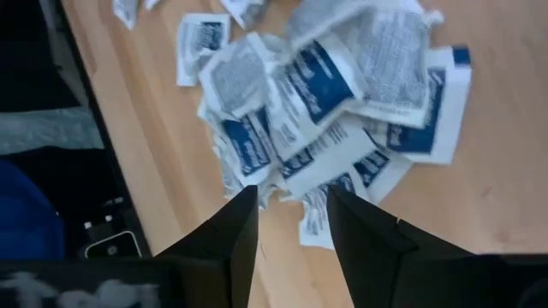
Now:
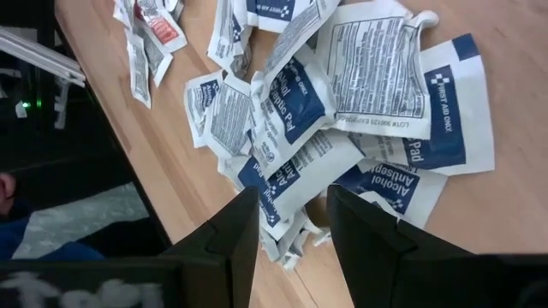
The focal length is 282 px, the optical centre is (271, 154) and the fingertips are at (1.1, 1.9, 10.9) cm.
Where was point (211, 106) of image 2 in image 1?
[219, 52]
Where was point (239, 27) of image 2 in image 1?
out of view
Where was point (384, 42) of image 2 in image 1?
[400, 35]
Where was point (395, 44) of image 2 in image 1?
[408, 39]
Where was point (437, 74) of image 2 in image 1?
[435, 75]
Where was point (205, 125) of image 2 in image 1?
[207, 67]
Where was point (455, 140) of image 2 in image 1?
[429, 133]
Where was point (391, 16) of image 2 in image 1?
[407, 11]
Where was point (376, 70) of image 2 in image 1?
[390, 62]
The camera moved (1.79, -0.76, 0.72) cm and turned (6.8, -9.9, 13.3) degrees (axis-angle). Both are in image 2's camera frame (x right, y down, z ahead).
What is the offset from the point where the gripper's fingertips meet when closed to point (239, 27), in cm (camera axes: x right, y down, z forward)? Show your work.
Match in image 1: out of view, so can't triangulate
Depth by eye ≈ 14.5 cm
Right of the camera = (x − centre x) × depth / focal length = (239 − 271) × 14.5 / 282 = -1.6 cm
Down from the camera = (y − centre y) × depth / focal length = (27 − 154) × 14.5 / 282 = -6.5 cm
Offset = (right, down, depth) − fingertips = (-1.6, -6.5, 14.5) − (1.1, 1.9, 10.9) = (-2.7, -8.4, 3.6) cm
Is that point where the fingertips would close? no
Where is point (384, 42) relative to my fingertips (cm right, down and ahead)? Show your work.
Match in image 1: (400, 35)
Lens distortion: small
Corrected for the turn = (400, 35) rotated by (-6.8, 9.9, -13.3) degrees = (426, 31)
Disparity in x = 426 − 384 = 42 px
Pixels from centre = 426 − 271 = 155 px
Depth = (focal length × move right − pixels from centre × move ahead) / disparity = (282 × 1.79 − 155 × 0.72) / 42 = (504.78 − 111.6) / 42 = 393.18 / 42 = 9.4 cm
Right of the camera = (x − centre x) × depth / focal length = (384 − 271) × 9.4 / 282 = 3.8 cm
Down from the camera = (y − centre y) × depth / focal length = (42 − 154) × 9.4 / 282 = -3.7 cm
Offset = (right, down, depth) − fingertips = (3.8, -3.7, 9.4) − (1.1, 1.9, 10.9) = (2.7, -5.6, -1.5) cm
Is that point where the fingertips would close? no
